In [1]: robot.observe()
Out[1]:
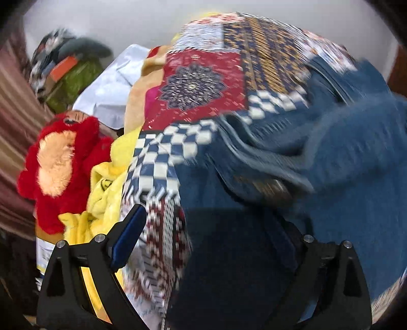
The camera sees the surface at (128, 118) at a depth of 25 cm.
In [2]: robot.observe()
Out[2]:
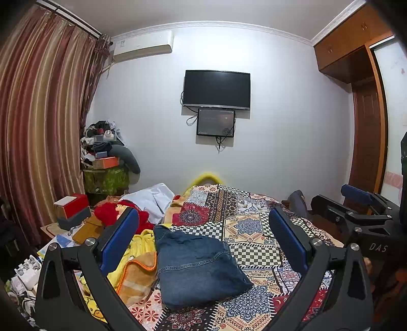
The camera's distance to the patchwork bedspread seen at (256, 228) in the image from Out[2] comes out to 61 cm.
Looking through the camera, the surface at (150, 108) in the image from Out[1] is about 25 cm away.
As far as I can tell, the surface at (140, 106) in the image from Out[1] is 26 cm from the camera.
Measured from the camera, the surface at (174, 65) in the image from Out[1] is 27 cm away.
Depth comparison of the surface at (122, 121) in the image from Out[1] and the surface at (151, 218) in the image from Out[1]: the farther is the surface at (122, 121) in the image from Out[1].
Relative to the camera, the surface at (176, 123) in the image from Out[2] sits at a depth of 175 cm.
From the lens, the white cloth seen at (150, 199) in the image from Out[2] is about 106 cm away.
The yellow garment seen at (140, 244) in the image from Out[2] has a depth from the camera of 47 cm.
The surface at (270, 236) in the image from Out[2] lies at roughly 56 cm from the camera.
